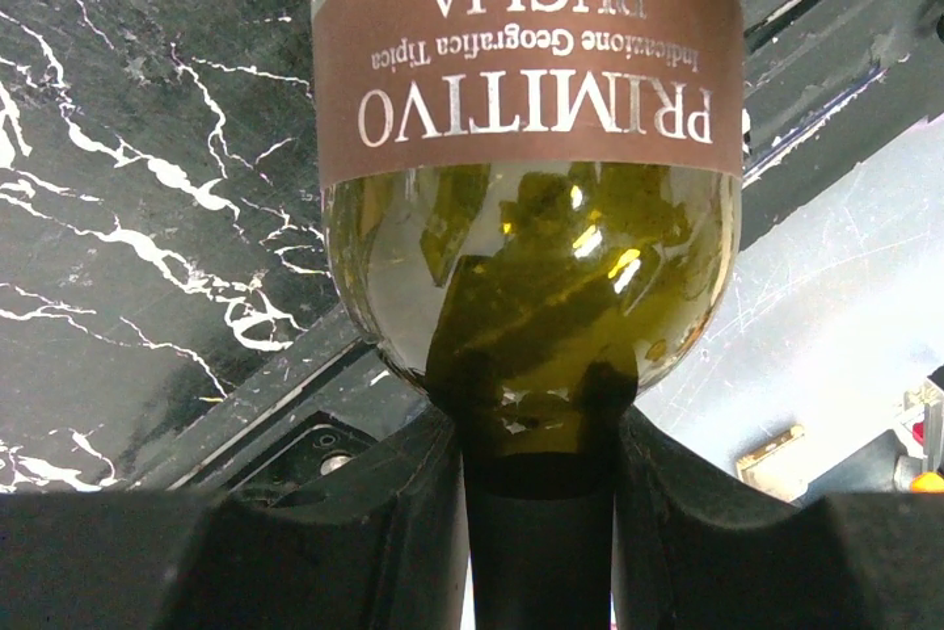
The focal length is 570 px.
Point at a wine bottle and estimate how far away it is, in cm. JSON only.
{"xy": [530, 118], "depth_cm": 8.0}
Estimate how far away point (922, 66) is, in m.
0.322
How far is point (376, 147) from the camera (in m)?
0.086
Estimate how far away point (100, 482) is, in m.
0.291
